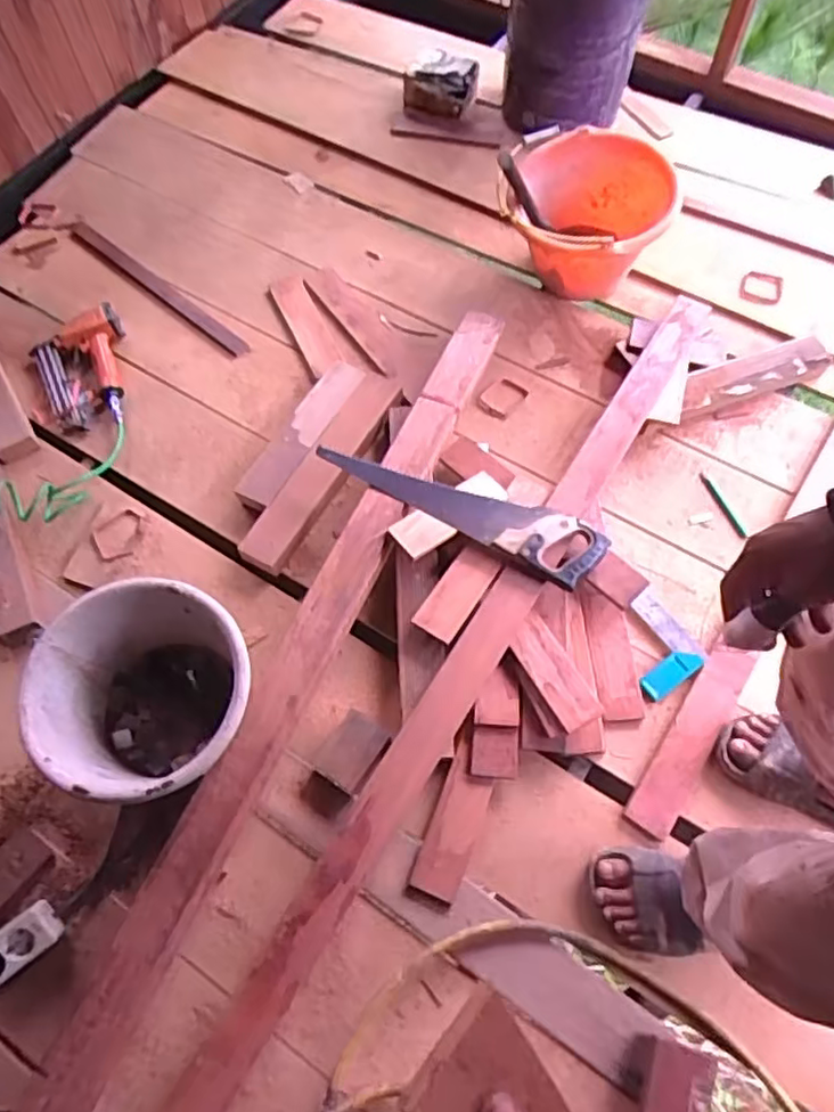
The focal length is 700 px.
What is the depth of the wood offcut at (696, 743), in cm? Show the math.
Edges: (741, 652), (642, 832)
True size ≈ 30.4 cm
Size in pixels = √((741 − 642)² + (832 − 652)²) = 205 px
Depth = focal length × true size / size in pixels = 700 × 30.4 / 205 = 103.8 cm
